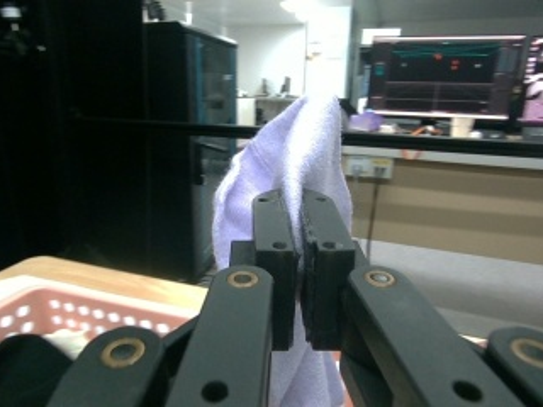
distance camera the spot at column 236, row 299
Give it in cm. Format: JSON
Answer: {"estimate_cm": 6.4}
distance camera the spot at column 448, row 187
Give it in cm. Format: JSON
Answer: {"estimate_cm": 134.4}
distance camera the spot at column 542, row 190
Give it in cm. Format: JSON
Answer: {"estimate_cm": 127.7}
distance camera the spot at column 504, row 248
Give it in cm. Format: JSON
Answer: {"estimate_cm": 135.7}
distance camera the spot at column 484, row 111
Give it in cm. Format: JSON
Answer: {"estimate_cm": 155.8}
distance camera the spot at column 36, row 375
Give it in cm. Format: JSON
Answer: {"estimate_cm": 25.7}
